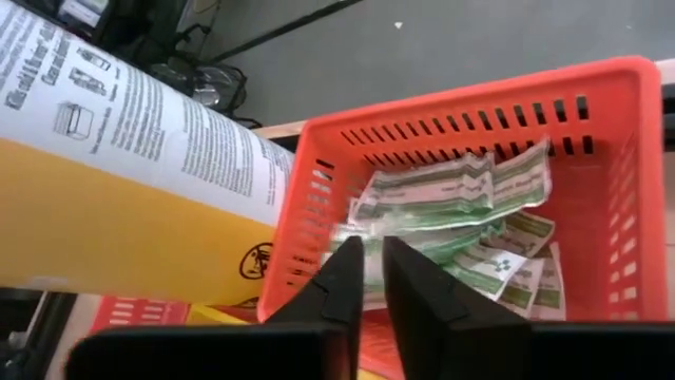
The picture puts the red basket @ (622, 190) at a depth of 12 cm.
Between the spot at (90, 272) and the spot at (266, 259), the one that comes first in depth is the spot at (90, 272).
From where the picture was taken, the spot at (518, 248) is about 14 cm away.
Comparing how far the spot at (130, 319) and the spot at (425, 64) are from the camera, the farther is the spot at (425, 64).
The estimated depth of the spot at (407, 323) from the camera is 8 cm.
